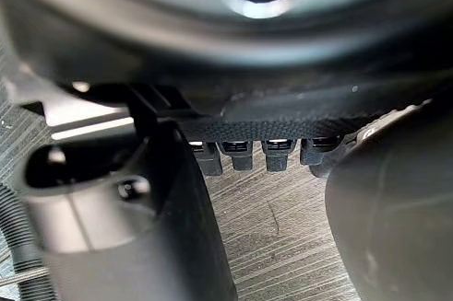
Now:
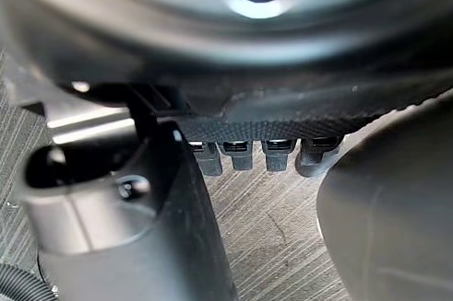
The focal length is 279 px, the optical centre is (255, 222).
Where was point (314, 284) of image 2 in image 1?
[293, 283]
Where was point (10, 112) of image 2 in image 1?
hidden
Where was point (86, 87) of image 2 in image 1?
on the gripper
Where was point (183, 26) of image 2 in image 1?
on the gripper
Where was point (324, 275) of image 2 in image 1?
[305, 276]
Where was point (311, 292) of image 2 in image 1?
[288, 289]
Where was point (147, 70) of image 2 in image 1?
on the gripper
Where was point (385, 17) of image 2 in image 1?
on the gripper
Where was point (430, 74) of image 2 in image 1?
on the gripper
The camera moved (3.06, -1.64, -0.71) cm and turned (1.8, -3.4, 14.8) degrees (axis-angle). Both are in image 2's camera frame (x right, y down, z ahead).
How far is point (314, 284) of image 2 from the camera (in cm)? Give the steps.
In image 1: (293, 283)
Lens distortion: small
With the camera's turn undone = (293, 283) rotated by (-1.8, 3.4, -14.8) degrees = (326, 279)
Parallax in x = 326 - 314 = 12 px
Pixels from centre = 326 - 255 = 71 px
Depth = (focal length · move right - pixels from centre · move ahead) / parallax = (279 · 3.06 - 71 · (-0.71)) / 12 = (853.74 - (-50.41)) / 12 = 904.15 / 12 = 75.3 cm
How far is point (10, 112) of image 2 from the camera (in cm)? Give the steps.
In image 1: hidden, so can't triangulate
Depth ≈ 76.8 cm
